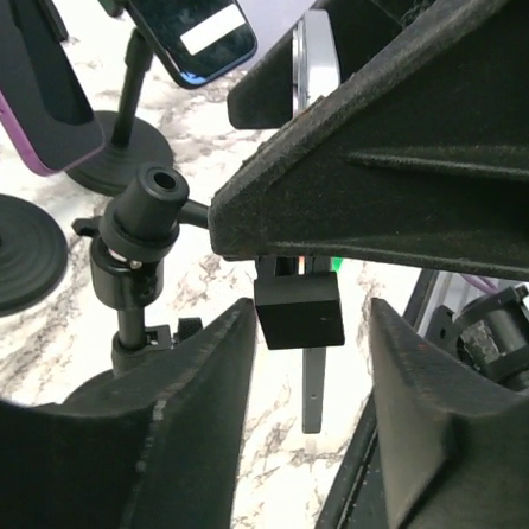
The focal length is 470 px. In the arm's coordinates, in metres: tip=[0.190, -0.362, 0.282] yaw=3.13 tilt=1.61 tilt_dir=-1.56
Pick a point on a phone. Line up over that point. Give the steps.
Phone: pixel (183, 7)
Where the gripper would land: (312, 309)
Gap right in the image ≈ -0.088 m
Gap up in the image ≈ 0.256 m
Image right, in the arm's axes = (cos(yaw), sin(yaw)) = (cos(3.13), sin(3.13)) = (-1.000, 0.012)
Image up, in the arm's axes = (-sin(yaw), cos(yaw)) = (-0.012, -1.000)
Move = gap right * image right + gap up * image up = -0.088 * (-1.000, 0.012) + 0.256 * (-0.012, -1.000) = (0.085, -0.257) m
New position = tip + move = (0.190, -0.362) + (0.085, -0.257) = (0.275, -0.619) m
Length of the move = sqrt(0.085^2 + (-0.257)^2) = 0.271 m
Lined up already (within 0.02 m)? 0.271 >= 0.02, so no
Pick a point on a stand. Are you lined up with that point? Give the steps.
Stand: pixel (135, 144)
Where the gripper would land: (312, 309)
Gap right in the image ≈ -0.108 m
Gap up in the image ≈ 0.322 m
Image right, in the arm's axes = (cos(yaw), sin(yaw)) = (cos(3.13), sin(3.13)) = (-1.000, 0.012)
Image up, in the arm's axes = (-sin(yaw), cos(yaw)) = (-0.012, -1.000)
Move = gap right * image right + gap up * image up = -0.108 * (-1.000, 0.012) + 0.322 * (-0.012, -1.000) = (0.104, -0.323) m
New position = tip + move = (0.190, -0.362) + (0.104, -0.323) = (0.294, -0.685) m
Length of the move = sqrt(0.104^2 + (-0.323)^2) = 0.339 m
Lined up (within 0.02 m)? 0.339 >= 0.02, so no
